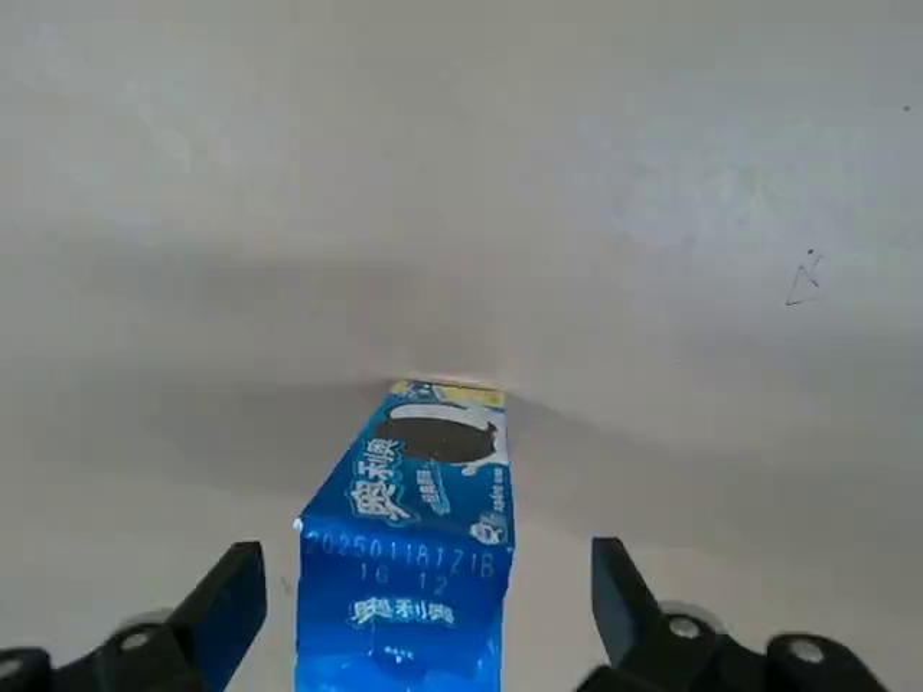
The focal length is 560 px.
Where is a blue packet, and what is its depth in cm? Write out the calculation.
Location: (410, 548)
Edges: (299, 535), (515, 537)
Size in the image = √((515 - 299)² + (537 - 535)²) = 216 px
Physical size ≈ 6.1 cm
Distance from the camera = focal length × physical size / size in the image = 560 × 6.1 / 216 = 15.8 cm
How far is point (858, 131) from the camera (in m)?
0.28
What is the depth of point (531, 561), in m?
0.34
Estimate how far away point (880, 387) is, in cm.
31.1
